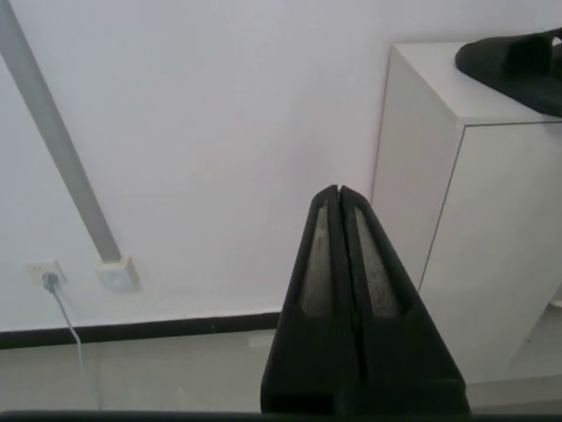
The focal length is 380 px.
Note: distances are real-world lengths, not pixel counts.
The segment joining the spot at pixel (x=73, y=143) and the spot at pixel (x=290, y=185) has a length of 345 millimetres.
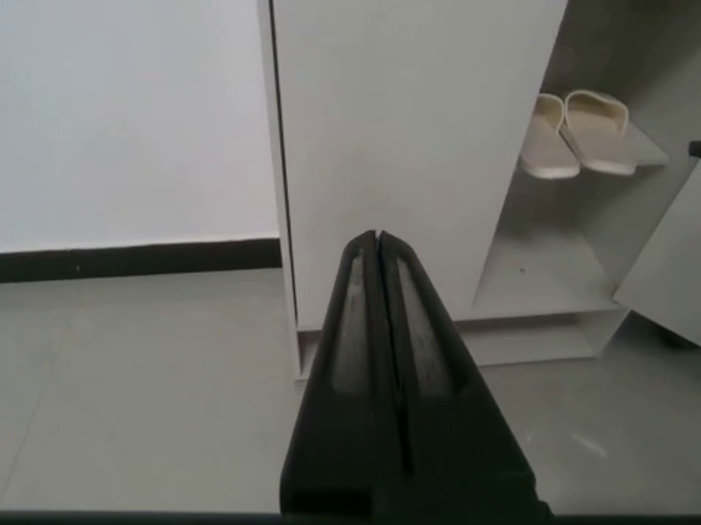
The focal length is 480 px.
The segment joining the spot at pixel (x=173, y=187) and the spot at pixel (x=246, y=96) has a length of 169 millimetres.
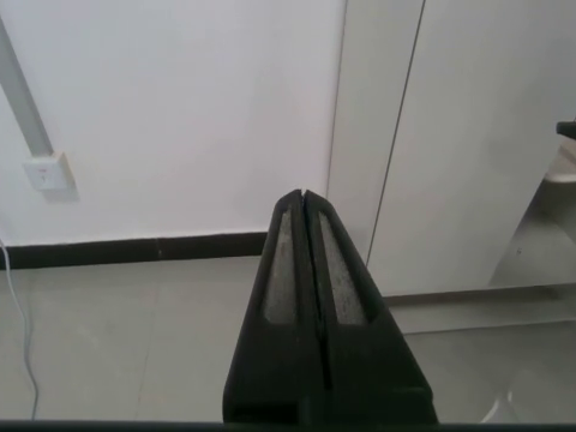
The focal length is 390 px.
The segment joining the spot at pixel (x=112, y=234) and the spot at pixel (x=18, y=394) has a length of 300 millimetres.
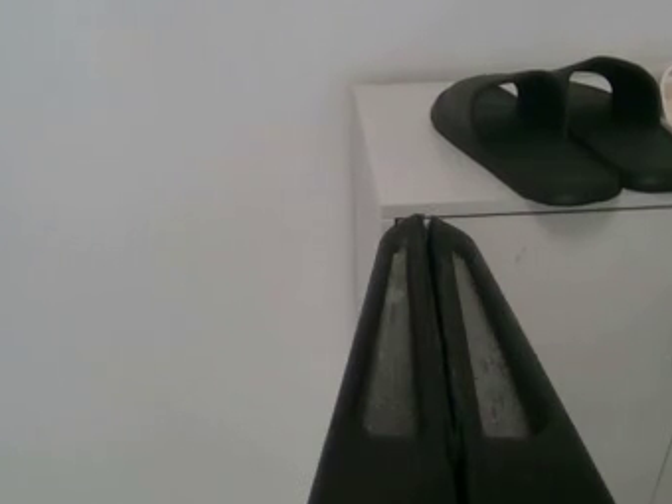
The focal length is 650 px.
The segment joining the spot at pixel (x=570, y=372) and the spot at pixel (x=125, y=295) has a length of 434 millimetres.
